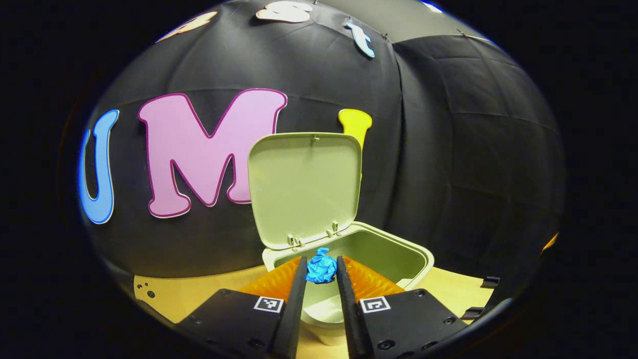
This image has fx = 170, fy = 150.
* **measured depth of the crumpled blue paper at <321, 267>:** 12.0 cm
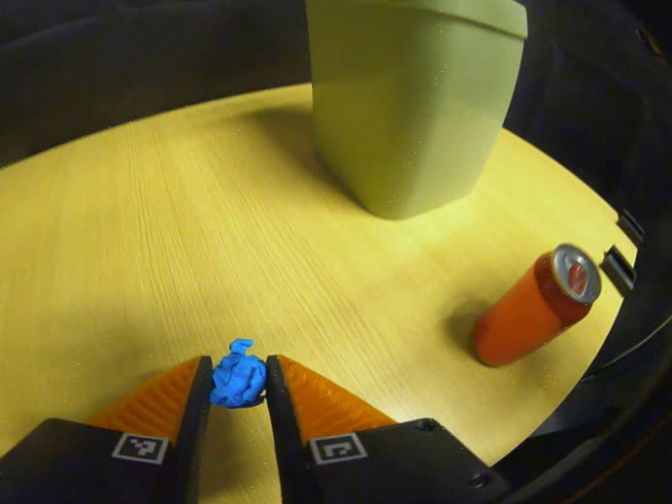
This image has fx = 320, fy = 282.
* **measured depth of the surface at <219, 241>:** 28.0 cm
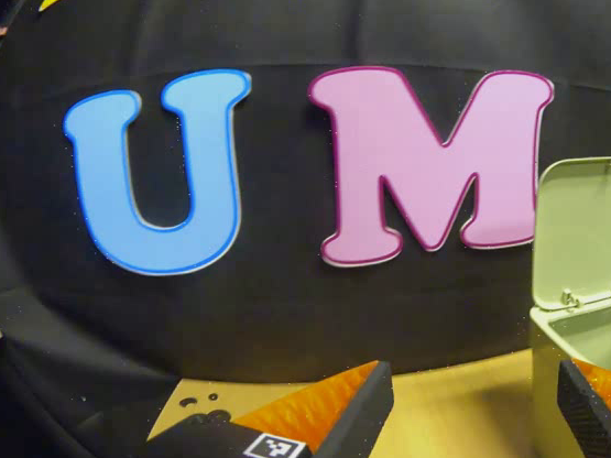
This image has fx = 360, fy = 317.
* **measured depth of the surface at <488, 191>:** 44.3 cm
